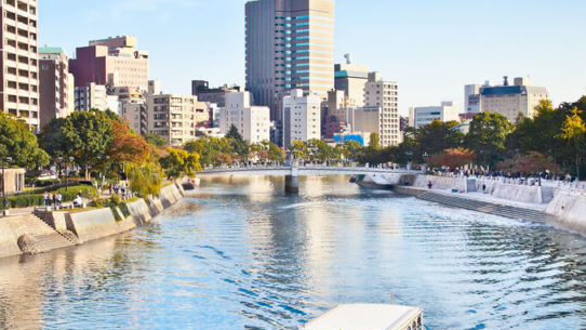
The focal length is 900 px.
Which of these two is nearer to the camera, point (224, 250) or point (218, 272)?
point (218, 272)

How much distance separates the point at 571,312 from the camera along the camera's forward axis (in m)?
48.6

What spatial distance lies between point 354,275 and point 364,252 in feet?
41.5

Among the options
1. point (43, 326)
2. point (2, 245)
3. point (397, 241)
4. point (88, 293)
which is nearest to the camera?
point (43, 326)

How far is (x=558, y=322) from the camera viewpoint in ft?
150

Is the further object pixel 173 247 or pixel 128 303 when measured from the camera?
pixel 173 247

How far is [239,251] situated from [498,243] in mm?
23196

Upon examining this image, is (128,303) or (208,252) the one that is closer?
(128,303)

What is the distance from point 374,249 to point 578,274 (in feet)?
55.7

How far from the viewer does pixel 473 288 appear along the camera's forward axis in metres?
54.8

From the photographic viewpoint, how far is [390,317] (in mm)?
35731

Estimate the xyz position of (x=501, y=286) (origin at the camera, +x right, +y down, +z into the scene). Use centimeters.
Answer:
(1249, 735, 5578)

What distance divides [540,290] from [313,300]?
14.4 m

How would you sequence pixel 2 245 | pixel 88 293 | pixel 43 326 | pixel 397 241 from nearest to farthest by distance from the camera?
pixel 43 326, pixel 88 293, pixel 2 245, pixel 397 241

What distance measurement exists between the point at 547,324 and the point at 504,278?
43.9 ft

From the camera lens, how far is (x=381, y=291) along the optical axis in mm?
52448

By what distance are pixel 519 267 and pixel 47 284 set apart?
32.3m

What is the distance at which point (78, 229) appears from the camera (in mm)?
78091

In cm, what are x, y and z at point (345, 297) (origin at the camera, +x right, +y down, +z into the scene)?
(290, 741, 5069)

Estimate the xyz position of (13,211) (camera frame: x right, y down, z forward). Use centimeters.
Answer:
(-2341, 389, 7312)

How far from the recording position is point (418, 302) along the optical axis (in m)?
49.8

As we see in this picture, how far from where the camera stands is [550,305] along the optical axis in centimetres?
5017

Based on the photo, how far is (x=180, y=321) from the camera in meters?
44.4
